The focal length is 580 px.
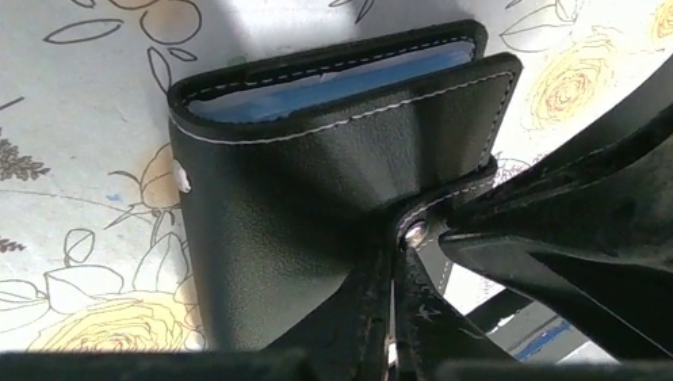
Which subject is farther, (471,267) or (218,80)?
(471,267)

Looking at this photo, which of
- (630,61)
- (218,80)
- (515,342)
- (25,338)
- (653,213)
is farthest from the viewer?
(515,342)

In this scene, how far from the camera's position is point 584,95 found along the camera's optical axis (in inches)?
6.93

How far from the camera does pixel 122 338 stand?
0.153 meters

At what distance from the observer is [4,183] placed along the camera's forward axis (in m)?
0.108

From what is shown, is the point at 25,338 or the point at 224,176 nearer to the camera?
the point at 224,176

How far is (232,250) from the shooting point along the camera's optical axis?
0.420 ft

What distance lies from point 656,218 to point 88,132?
9.4cm

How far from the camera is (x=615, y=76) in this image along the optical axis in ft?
0.578

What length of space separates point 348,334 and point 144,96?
57 mm

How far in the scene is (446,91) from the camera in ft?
0.401

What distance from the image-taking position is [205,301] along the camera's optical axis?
146 millimetres

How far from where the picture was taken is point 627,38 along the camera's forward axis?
6.51 inches

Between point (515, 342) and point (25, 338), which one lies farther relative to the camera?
point (515, 342)

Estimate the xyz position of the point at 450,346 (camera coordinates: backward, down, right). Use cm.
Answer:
(-8.1, 2.2, 1.6)

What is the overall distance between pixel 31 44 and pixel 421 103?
0.070m

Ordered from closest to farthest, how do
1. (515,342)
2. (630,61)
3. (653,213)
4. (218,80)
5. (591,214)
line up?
1. (653,213)
2. (591,214)
3. (218,80)
4. (630,61)
5. (515,342)

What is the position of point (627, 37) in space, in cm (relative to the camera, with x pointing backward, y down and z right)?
(-16.5, -4.6, 8.7)

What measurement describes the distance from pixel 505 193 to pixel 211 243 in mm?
65

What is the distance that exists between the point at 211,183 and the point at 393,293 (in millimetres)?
41

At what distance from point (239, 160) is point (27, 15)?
0.040 meters

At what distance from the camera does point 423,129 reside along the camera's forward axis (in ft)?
0.414

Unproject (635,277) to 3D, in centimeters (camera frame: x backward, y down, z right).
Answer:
(-10.6, 1.7, 5.7)
